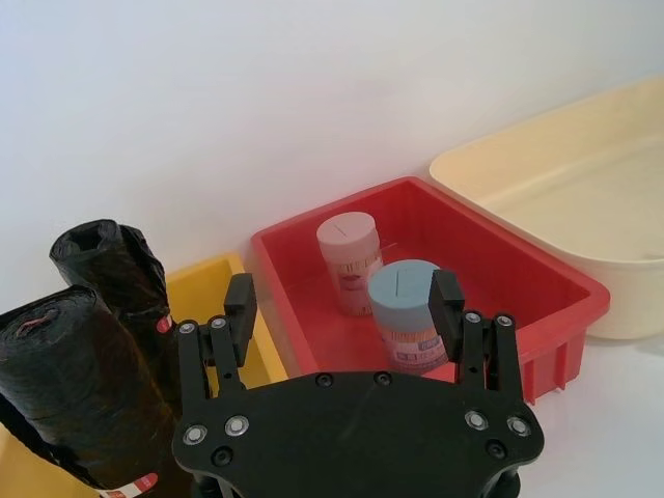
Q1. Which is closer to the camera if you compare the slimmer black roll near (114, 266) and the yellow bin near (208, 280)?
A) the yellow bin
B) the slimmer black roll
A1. B

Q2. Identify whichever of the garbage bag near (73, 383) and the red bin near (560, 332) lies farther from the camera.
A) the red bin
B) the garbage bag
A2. A

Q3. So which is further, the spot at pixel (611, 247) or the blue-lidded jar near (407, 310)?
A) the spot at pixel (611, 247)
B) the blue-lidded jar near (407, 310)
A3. A

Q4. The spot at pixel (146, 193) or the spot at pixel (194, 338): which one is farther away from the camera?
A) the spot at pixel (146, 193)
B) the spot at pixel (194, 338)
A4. A

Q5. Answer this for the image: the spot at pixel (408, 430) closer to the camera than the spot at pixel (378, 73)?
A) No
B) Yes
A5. B

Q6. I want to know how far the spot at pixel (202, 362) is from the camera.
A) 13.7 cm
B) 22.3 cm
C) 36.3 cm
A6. A

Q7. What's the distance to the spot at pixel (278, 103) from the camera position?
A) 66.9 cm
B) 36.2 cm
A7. B

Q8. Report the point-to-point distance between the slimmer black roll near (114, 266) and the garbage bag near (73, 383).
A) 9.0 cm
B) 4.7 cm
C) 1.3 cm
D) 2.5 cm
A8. A

